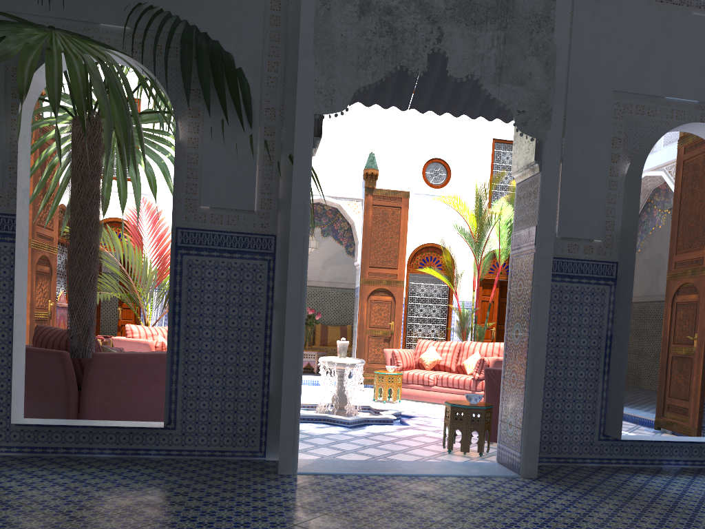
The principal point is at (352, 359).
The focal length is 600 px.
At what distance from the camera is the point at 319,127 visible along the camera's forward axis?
2.80 meters

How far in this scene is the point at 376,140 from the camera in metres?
7.60

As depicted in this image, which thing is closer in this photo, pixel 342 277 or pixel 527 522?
pixel 527 522

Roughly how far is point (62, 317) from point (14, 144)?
154 inches

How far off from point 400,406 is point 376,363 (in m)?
1.69

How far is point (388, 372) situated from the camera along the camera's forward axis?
6.25m

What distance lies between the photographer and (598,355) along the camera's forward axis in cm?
325

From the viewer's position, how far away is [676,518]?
7.79 feet

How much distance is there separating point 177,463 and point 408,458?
55.7 inches

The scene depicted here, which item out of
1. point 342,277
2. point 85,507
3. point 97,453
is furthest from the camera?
point 342,277

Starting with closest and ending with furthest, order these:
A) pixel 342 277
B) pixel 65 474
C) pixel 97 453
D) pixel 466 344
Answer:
pixel 65 474
pixel 97 453
pixel 466 344
pixel 342 277

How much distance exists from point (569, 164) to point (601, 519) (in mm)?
1843

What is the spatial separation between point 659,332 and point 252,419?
776 cm

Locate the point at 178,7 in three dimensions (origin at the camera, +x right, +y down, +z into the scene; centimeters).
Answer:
(-80, -163, 279)

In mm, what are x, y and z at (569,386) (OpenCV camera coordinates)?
(1160, 141, 3231)

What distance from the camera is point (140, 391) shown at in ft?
12.1

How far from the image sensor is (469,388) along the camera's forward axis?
620 cm

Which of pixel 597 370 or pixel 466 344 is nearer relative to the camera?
pixel 597 370

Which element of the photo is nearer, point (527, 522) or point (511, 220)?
point (527, 522)

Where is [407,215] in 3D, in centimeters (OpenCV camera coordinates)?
(70, -183, 766)

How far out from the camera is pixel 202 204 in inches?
113

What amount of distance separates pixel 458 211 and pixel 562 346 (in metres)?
4.99

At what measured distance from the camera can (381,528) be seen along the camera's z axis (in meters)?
2.06
